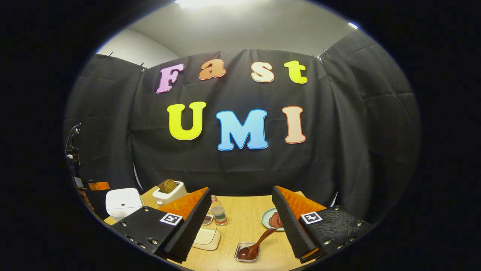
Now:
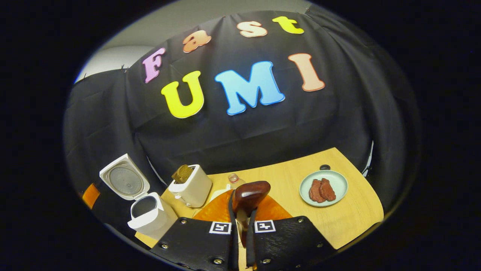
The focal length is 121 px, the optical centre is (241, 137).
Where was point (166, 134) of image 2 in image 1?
[158, 147]
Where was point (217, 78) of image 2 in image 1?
[218, 115]
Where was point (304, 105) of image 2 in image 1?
[282, 154]
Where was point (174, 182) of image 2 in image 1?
[159, 190]
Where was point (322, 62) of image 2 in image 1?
[310, 116]
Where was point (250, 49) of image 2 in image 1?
[254, 93]
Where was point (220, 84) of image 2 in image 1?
[219, 121]
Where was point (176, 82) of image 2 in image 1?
[182, 106]
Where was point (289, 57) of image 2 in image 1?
[283, 109]
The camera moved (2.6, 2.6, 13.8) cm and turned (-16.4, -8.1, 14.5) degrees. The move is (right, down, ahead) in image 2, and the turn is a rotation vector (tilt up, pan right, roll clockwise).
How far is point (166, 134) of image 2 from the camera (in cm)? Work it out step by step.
Match in image 1: (158, 147)
Lens distortion: too large to triangulate
Depth ≈ 80.4 cm
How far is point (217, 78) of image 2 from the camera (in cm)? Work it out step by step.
Match in image 1: (218, 115)
Lens distortion: too large to triangulate
Depth ≈ 64.2 cm
